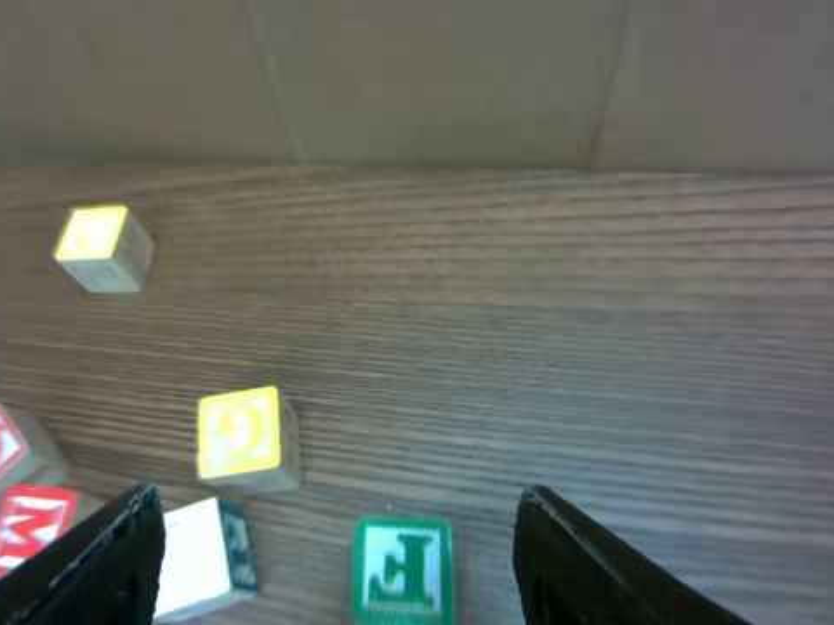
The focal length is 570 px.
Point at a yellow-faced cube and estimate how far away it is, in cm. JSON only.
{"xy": [106, 245], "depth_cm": 25.8}
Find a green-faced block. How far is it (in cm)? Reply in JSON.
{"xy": [403, 546], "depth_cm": 16.8}
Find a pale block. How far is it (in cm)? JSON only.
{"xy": [207, 578], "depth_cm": 17.6}
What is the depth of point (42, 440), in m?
0.236
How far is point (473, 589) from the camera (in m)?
0.186
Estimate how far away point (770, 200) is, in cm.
23.7
